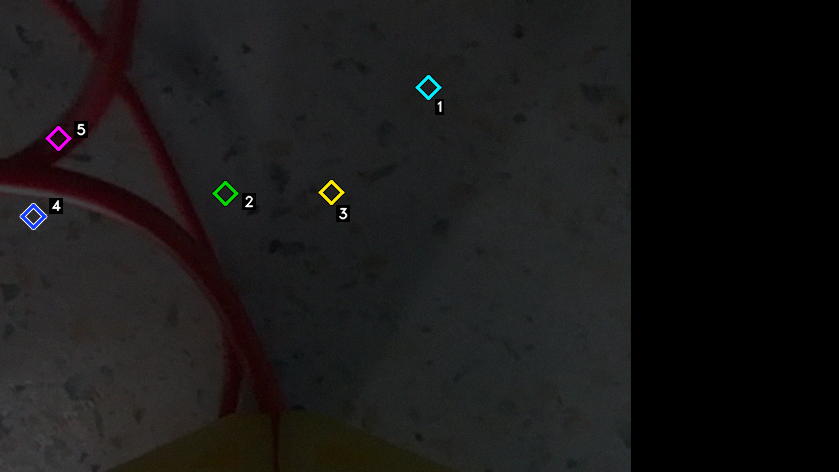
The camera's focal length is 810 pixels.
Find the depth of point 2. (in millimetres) 92 mm.
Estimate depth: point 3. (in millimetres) 92 mm.
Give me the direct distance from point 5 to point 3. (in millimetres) 32 mm.
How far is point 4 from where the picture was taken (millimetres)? 92 mm.
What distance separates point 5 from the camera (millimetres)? 89 mm.
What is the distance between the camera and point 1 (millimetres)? 89 mm.
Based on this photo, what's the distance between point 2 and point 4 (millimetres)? 23 mm.
